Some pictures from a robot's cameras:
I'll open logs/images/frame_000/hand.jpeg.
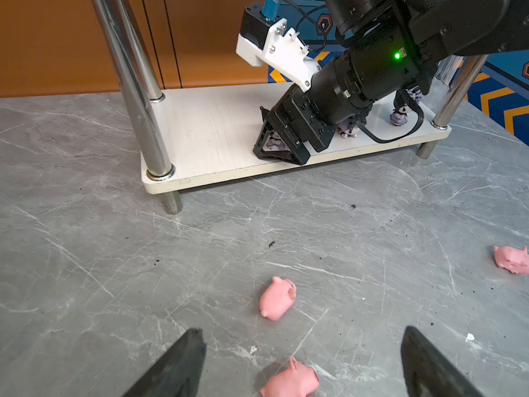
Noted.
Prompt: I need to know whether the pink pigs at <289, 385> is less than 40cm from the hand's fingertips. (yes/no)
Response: yes

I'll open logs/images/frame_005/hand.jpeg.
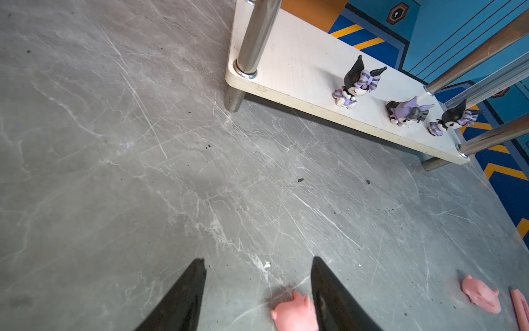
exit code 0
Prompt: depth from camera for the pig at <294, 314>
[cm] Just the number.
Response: 16.9

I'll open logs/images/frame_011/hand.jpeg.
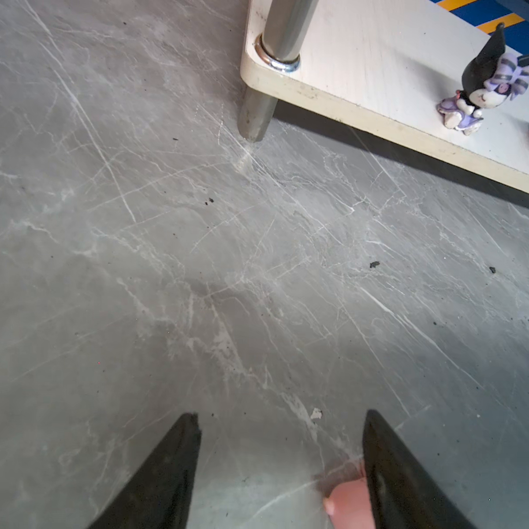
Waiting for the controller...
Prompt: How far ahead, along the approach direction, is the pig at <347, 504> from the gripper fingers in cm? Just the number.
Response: 2.0

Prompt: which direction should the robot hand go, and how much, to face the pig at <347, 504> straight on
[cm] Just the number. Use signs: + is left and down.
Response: [-3.4, +8.2]

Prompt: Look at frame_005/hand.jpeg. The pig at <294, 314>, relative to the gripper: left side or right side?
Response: right

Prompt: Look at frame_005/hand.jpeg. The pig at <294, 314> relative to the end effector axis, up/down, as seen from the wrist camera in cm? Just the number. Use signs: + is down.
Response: +10.4

